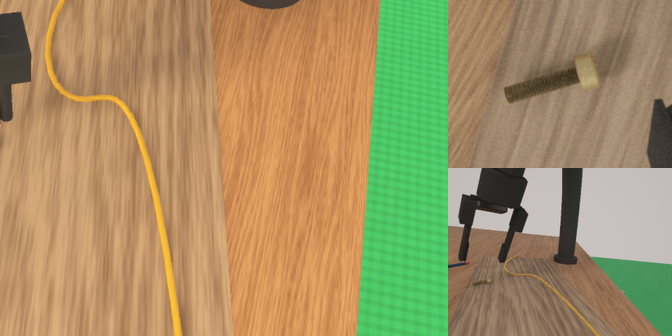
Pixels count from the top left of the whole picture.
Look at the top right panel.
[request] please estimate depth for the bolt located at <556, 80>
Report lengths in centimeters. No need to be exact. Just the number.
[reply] 15
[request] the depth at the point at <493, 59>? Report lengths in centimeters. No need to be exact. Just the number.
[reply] 16
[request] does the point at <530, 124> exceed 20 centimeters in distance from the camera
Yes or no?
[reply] no
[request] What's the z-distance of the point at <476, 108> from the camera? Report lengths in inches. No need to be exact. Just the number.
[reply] 7
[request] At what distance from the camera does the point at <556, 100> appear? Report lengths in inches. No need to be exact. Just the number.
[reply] 6
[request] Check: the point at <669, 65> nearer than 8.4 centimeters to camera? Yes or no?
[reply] no
